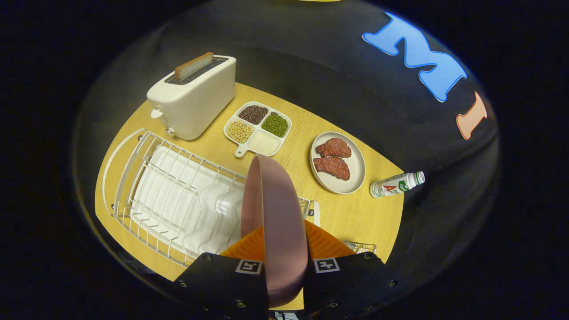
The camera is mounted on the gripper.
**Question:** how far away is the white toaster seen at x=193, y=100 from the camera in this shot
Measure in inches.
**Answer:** 8.1 in

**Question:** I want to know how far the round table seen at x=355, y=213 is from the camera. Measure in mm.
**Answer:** 374 mm

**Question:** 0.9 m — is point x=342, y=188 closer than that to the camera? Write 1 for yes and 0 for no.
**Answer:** 1

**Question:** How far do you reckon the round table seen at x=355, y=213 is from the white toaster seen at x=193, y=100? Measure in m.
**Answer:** 0.512 m

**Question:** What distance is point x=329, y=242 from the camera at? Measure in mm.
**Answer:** 92 mm

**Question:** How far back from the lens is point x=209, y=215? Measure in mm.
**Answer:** 255 mm

